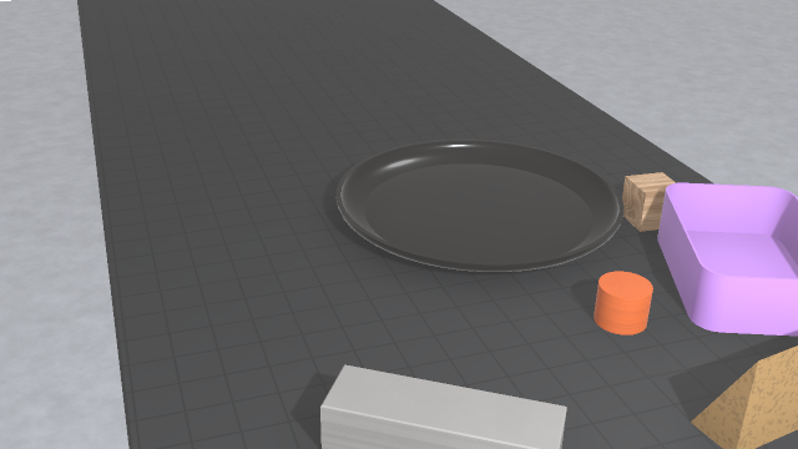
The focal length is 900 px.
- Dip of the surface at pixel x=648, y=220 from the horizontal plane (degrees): 90
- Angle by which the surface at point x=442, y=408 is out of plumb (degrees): 90
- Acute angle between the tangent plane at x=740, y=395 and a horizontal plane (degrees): 90
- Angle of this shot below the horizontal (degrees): 28
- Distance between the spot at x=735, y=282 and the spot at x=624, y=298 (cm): 7
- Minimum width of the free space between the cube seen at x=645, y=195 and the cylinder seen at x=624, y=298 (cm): 11
